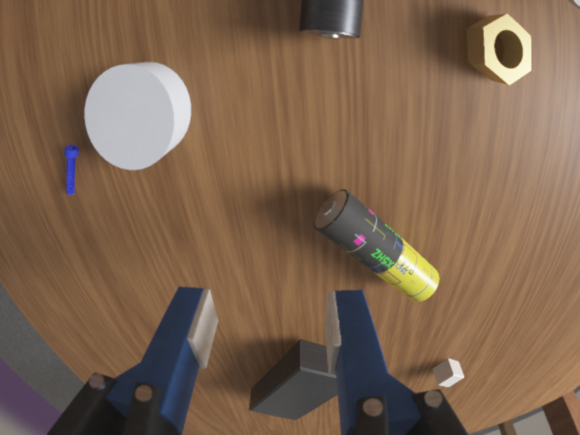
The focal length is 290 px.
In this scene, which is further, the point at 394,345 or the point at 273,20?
the point at 394,345

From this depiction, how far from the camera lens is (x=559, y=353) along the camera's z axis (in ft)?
0.739

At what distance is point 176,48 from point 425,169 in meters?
0.118

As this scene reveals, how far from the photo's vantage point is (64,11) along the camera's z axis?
0.082 metres

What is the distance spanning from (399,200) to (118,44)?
0.475ft

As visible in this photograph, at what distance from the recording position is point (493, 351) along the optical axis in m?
0.201

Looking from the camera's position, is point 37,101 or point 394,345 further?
point 394,345

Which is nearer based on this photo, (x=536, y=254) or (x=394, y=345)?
(x=536, y=254)

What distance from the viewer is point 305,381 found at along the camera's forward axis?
6.70 inches

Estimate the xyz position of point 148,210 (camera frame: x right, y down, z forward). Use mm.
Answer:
(-72, -3, 136)

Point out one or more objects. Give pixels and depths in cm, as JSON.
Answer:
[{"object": "battery", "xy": [375, 246], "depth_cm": 11.7}, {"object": "nut", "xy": [512, 46], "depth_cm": 8.2}, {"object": "cap", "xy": [137, 113], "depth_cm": 9.3}, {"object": "bolt", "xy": [71, 177], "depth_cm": 12.1}, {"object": "block", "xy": [295, 383], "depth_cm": 17.3}]

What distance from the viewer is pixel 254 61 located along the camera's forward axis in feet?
0.328

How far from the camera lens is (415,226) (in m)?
0.135

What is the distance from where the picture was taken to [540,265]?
149 millimetres

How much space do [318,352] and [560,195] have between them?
0.185 m

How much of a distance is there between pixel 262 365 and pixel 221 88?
19.2 cm

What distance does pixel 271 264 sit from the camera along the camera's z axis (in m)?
0.150

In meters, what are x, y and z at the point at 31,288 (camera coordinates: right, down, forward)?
(-0.230, 0.063, 0.181)
